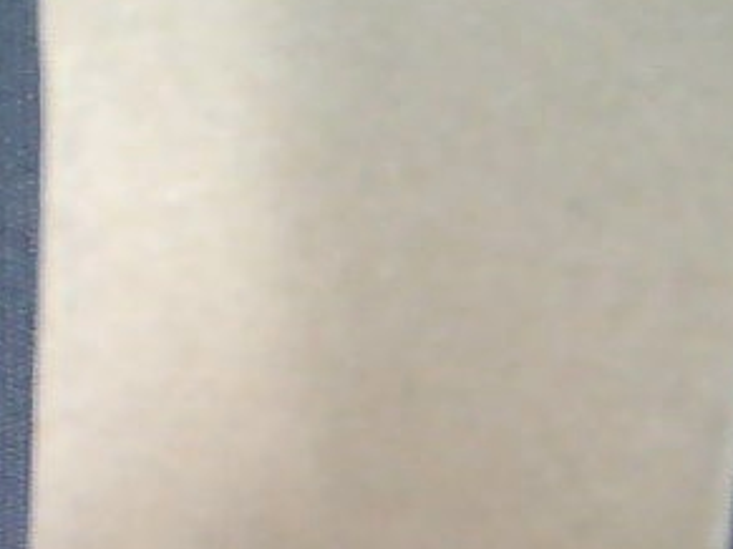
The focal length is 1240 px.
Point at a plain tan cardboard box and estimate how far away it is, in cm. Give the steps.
Location: (416, 159)
Endpoints: (38, 478), (728, 496)
Size in pixels = sqrt((728 - 38)^2 + (496 - 478)^2) = 690 px
Physical size ≈ 5.4 cm
Distance from the camera = focal length * physical size / size in pixels = 1240 * 5.4 / 690 = 9.7 cm
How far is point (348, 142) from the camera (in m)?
0.096
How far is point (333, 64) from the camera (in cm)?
9.2
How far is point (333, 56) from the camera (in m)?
0.092
